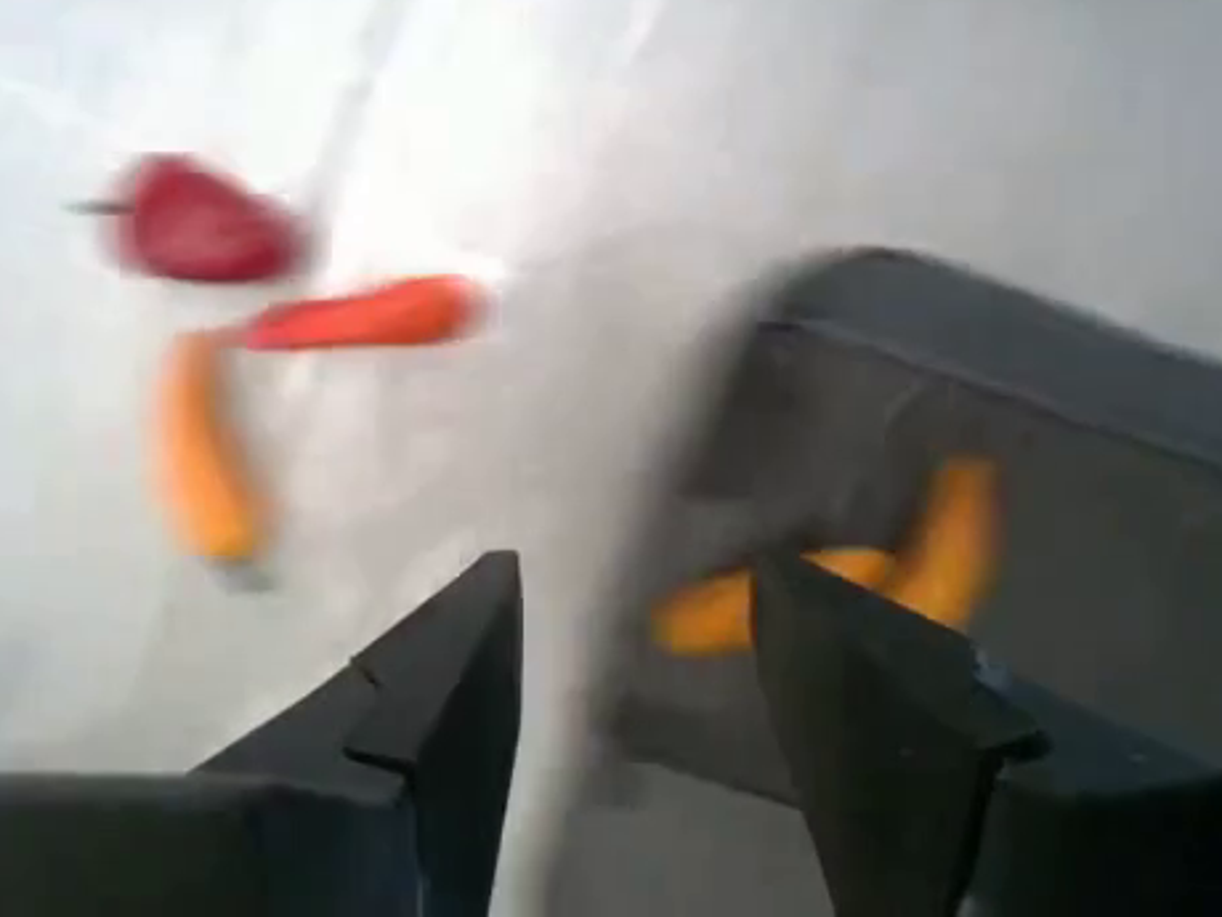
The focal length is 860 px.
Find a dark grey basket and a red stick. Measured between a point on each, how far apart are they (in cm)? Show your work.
Dark grey basket: at (1050, 466), depth ≈ 21.6 cm
Red stick: at (346, 312), depth ≈ 20.1 cm
Difference across the image ≈ 17.8 cm
Depth difference = 21.6 - 20.1 = 1.5 cm
Distance = sqrt(difference across the image^2 + depth difference^2) = sqrt(17.8^2 + 1.5^2) = 17.9 cm
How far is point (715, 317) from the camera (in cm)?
21.3
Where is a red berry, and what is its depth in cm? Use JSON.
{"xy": [200, 227], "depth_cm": 18.9}
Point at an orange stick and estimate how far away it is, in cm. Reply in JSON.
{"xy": [200, 466], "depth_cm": 21.2}
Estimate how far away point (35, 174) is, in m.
0.20
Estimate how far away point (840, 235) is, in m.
0.21
